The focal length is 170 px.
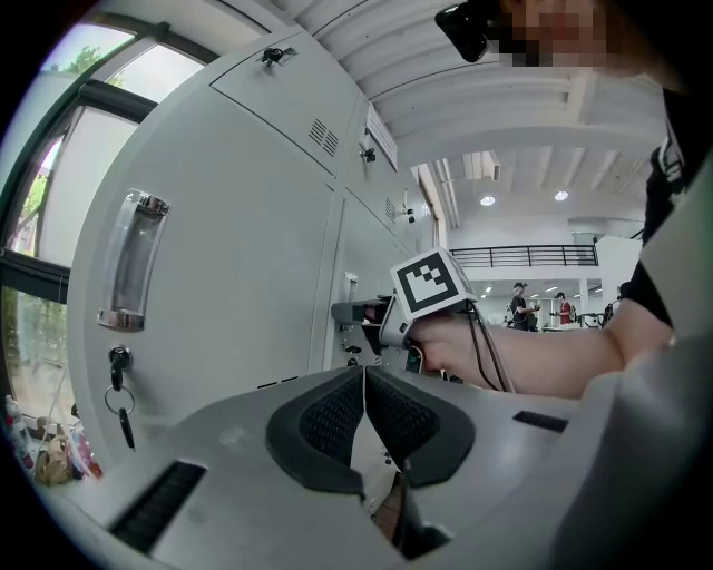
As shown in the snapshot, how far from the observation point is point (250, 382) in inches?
6.28

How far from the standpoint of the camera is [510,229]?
4443 millimetres

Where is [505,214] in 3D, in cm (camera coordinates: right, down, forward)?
(506.3, -244.4, 449.5)

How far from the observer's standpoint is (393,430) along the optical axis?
7.5cm

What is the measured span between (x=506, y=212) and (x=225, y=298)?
7134 mm

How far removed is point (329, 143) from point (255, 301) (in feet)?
1.038

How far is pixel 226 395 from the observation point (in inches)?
5.25

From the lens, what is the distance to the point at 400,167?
0.585m

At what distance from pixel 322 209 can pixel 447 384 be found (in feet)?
0.917

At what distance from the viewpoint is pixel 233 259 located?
0.492 feet

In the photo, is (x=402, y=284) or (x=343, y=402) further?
(x=402, y=284)

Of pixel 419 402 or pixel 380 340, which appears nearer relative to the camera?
pixel 419 402

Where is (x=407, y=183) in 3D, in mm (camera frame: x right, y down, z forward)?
(206, -434, 640)

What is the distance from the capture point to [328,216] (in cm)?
27.3

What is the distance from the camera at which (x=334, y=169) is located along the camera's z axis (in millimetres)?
284

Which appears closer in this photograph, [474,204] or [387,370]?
[387,370]

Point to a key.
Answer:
[117,371]

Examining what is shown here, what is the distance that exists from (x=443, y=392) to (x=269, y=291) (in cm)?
19.6
